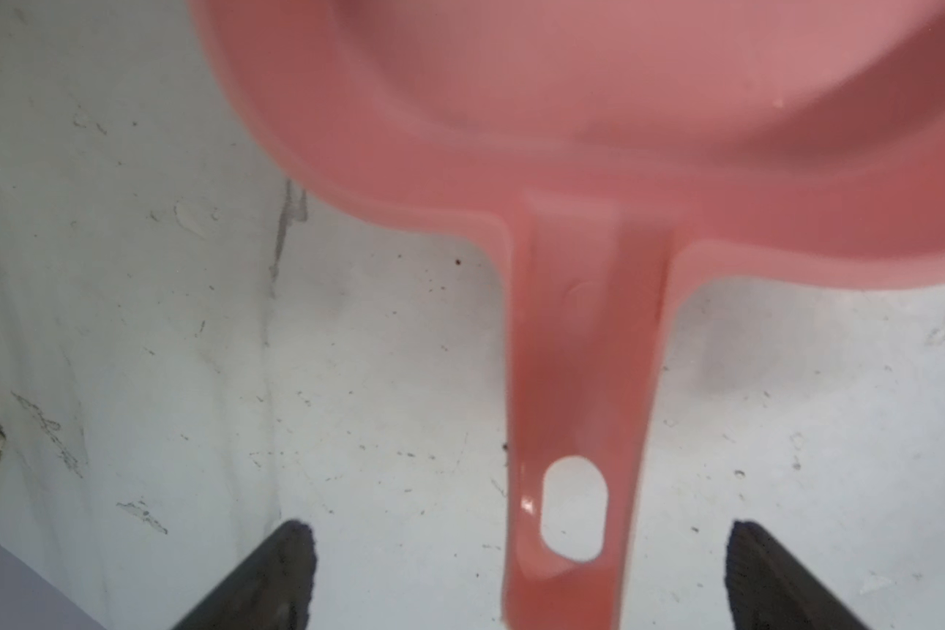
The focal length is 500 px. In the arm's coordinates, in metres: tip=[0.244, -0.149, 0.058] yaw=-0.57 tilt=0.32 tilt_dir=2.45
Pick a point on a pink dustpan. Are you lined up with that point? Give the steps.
Pink dustpan: at (662, 64)
Going straight down, the gripper lands at: (571, 407)
Error right in the picture ≈ 0.015 m
Error up in the picture ≈ 0.080 m
Picture right, in the arm's axes = (cos(yaw), sin(yaw)) = (cos(-0.57), sin(-0.57)) = (0.842, -0.540)
Picture up, in the arm's axes = (-sin(yaw), cos(yaw)) = (0.540, 0.842)
Move = error right * picture right + error up * picture up = 0.015 * (0.842, -0.540) + 0.080 * (0.540, 0.842) = (0.056, 0.059) m
Target = tip + move = (0.244, -0.149) + (0.056, 0.059) = (0.300, -0.090) m
Length of the move = sqrt(0.056^2 + 0.059^2) = 0.081 m
Lined up (within 0.02 m)? 0.081 >= 0.02, so no
